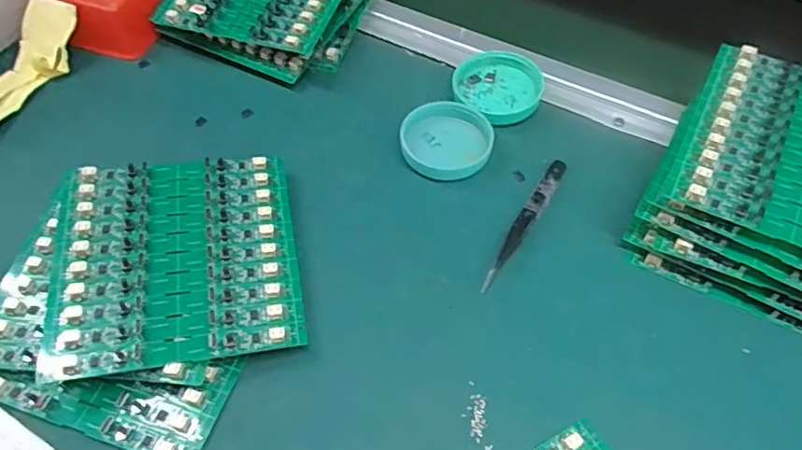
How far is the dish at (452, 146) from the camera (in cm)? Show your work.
Edges: (398, 139), (494, 139)
Actual size parallel to the image plane ≈ 6.9 cm
Apparent size = 494 - 398 = 96 px
Focal length ≈ 570 px
Depth = focal length * actual size / apparent size = 570 * 6.9 / 96 = 41.0 cm
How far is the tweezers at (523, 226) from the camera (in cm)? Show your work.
Edges: (563, 162), (479, 291)
Actual size parallel to the image plane ≈ 10.0 cm
Apparent size = sqrt((563 - 479)^2 + (291 - 162)^2) = 154 px
Depth = focal length * actual size / apparent size = 570 * 10.0 / 154 = 37.0 cm
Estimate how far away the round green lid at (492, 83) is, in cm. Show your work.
Edges: (452, 88), (544, 88)
Actual size parallel to the image plane ≈ 7.1 cm
Apparent size = 544 - 452 = 92 px
Depth = focal length * actual size / apparent size = 570 * 7.1 / 92 = 44.0 cm
